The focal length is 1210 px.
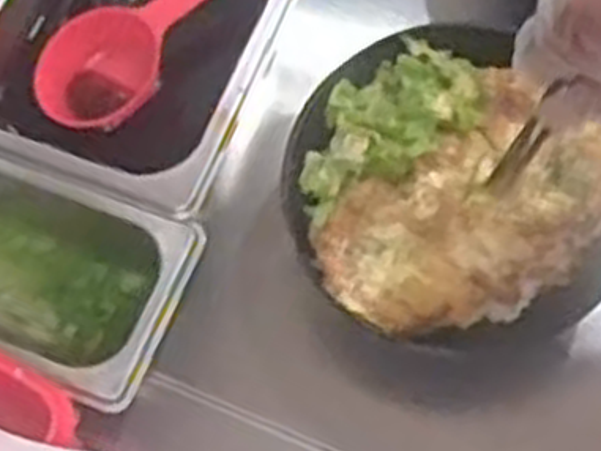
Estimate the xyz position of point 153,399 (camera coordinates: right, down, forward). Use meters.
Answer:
(-0.080, 0.095, 0.667)

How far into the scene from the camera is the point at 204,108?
0.711 metres

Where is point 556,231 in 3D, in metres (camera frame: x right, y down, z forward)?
(0.132, 0.003, 0.618)

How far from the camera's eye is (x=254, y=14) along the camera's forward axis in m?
0.708

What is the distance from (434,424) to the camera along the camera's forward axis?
67.0 centimetres

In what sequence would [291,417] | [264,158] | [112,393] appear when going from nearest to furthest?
[112,393] → [291,417] → [264,158]

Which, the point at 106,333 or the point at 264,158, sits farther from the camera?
the point at 264,158

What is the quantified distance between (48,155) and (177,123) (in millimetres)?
87

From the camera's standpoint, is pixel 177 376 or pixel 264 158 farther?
pixel 264 158

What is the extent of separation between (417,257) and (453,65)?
0.377 ft

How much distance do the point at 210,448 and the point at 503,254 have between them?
19.1 centimetres

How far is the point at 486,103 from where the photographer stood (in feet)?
2.117

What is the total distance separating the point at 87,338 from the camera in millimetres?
656

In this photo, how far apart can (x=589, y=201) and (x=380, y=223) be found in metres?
0.109

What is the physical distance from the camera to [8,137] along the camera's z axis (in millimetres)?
654

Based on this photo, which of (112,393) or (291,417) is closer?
(112,393)

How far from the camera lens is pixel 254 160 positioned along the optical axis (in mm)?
743

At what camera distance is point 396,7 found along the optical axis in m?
0.764

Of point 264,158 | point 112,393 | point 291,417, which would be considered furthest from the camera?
point 264,158

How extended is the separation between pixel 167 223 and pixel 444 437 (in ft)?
0.631

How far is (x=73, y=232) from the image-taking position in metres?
0.693

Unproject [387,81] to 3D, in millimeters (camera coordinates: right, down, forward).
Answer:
(46, -77, 642)

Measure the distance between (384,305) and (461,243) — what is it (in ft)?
0.168
